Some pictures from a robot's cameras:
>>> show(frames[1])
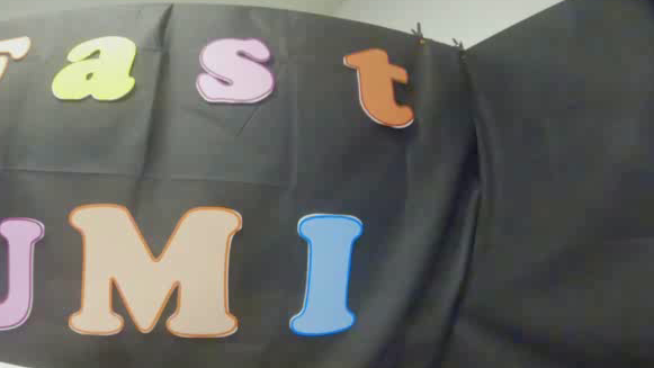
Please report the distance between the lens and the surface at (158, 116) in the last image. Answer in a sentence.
That's 74.0 centimeters.
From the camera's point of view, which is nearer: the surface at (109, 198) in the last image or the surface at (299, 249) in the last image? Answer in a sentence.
The surface at (109, 198) in the last image is closer.
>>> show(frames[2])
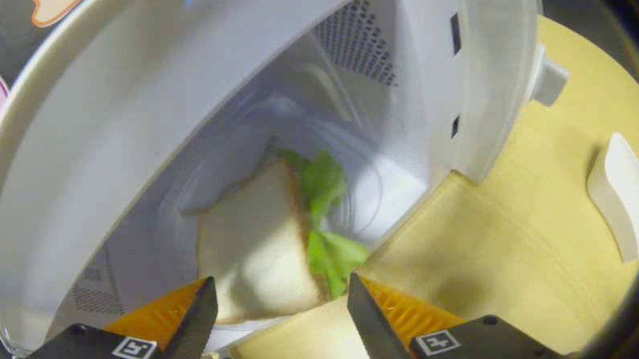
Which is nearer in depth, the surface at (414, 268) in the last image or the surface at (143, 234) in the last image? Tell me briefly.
The surface at (414, 268) in the last image.
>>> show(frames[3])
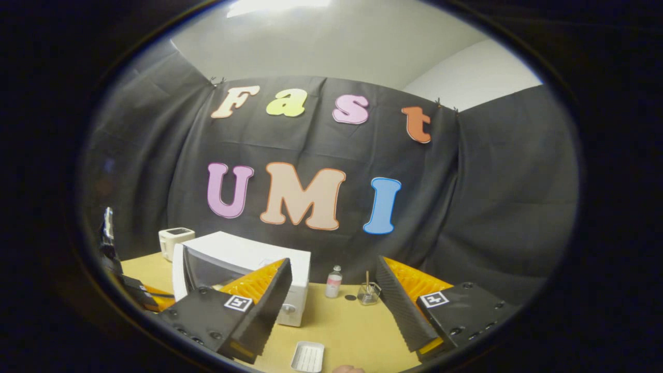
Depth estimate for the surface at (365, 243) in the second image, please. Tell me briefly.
Looks like 19.4 centimeters.
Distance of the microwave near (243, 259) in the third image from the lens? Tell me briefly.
41.6 centimeters from the camera.
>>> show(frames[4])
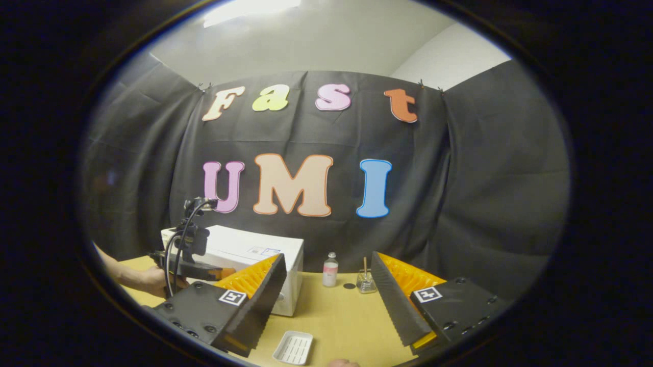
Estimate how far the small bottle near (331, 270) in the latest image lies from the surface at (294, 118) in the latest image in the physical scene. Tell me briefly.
Around 81.3 centimeters.
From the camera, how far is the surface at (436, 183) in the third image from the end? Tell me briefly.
20.0 centimeters, roughly.
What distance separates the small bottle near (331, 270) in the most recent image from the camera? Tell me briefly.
Roughly 59.0 centimeters.
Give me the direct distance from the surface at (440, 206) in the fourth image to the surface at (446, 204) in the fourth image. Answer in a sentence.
That's roughly 4.0 centimeters.
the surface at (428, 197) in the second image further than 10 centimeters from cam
Yes.
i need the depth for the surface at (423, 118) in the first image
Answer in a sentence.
The camera is 98.8 centimeters from the surface at (423, 118) in the first image.
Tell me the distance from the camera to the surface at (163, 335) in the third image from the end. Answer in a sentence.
It's 6.9 centimeters away.
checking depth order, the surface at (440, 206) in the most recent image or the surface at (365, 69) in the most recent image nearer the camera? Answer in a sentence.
The surface at (440, 206) in the most recent image is the nearer one.
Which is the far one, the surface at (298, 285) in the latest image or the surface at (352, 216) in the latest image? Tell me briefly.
the surface at (352, 216) in the latest image
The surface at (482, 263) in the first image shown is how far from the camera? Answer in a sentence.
It's roughly 90.9 centimeters from the lens.
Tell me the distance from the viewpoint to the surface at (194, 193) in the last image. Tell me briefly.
Roughly 70.3 centimeters.
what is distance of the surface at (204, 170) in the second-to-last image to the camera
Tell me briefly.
Somewhere near 68.7 centimeters.
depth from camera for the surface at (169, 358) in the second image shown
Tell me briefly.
5.5 centimeters or so.
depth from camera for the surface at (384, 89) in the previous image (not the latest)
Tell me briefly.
79.4 centimeters or so.
